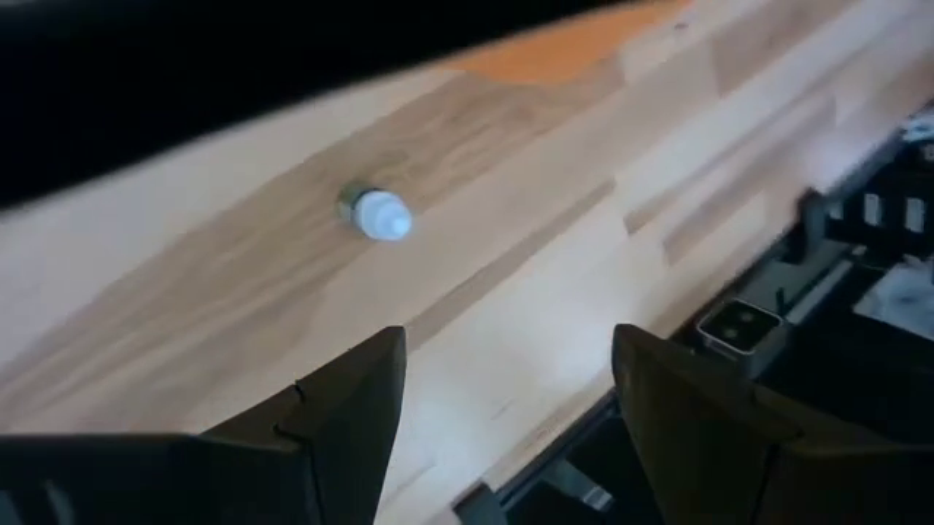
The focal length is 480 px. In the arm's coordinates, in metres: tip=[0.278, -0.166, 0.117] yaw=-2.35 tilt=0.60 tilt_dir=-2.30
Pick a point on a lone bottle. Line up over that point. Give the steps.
Lone bottle: at (377, 215)
Going straight down, the gripper lands at: (335, 240)
Error right in the picture ≈ 0.004 m
Error up in the picture ≈ 0.016 m
Picture right, in the arm's axes = (cos(yaw), sin(yaw)) = (cos(-2.35), sin(-2.35)) = (-0.703, -0.711)
Picture up, in the arm's axes = (-sin(yaw), cos(yaw)) = (0.711, -0.703)
Move = error right · picture right + error up · picture up = 0.004 · (-0.703, -0.711) + 0.016 · (0.711, -0.703) = (0.009, -0.014) m
Goal = tip + move = (0.278, -0.166) + (0.009, -0.014) = (0.287, -0.180) m
Distance to move = √(0.009² + (-0.014)²) = 0.017 m
Lined up to begin with (within 0.02 m)? 0.017 < 0.02, so yes
